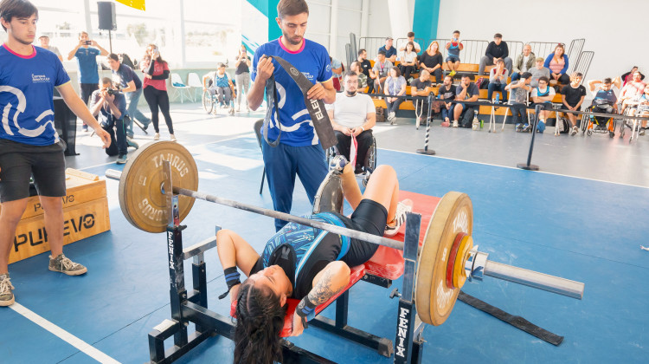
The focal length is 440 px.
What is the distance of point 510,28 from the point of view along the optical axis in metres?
14.5

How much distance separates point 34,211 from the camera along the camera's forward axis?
3014mm

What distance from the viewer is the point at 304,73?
2.38 metres

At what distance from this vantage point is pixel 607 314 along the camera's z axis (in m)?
2.52

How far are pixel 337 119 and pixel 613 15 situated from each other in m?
12.5

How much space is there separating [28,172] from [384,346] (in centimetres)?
213

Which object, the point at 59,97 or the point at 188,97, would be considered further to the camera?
the point at 188,97

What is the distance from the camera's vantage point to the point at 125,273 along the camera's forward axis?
283 centimetres

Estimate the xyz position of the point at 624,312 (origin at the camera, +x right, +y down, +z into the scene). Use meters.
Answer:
(1.73, 0.75, 2.55)

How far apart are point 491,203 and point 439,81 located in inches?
298

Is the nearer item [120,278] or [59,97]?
[120,278]

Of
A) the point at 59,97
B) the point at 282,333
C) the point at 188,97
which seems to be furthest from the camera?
the point at 188,97

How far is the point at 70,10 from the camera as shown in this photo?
973 cm

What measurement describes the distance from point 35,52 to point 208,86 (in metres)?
8.92

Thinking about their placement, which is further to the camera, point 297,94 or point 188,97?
point 188,97

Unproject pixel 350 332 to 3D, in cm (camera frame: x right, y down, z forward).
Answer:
(13, 76, 222)

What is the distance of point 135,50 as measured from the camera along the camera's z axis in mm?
11609

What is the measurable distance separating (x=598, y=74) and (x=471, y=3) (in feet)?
15.2

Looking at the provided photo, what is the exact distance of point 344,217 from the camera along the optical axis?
6.71 feet

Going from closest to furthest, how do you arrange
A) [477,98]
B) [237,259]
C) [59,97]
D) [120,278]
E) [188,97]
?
[237,259] < [120,278] < [59,97] < [477,98] < [188,97]

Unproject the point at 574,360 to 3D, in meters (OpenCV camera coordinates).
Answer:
(1.21, 0.86, 2.13)

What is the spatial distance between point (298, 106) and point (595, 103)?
9.00 m

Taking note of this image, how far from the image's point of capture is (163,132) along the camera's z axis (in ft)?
24.7
